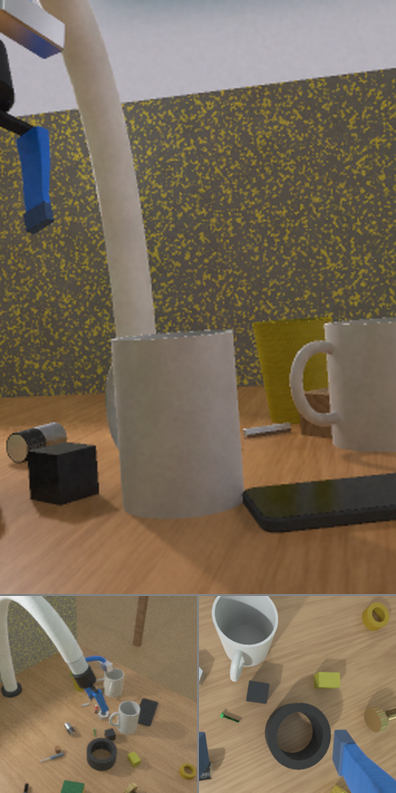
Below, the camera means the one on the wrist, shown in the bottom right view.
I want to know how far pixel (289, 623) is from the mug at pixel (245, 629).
Roughly 86 millimeters
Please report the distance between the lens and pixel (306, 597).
Roughly 353 millimeters
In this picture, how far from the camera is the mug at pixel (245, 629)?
Roughly 312 millimeters
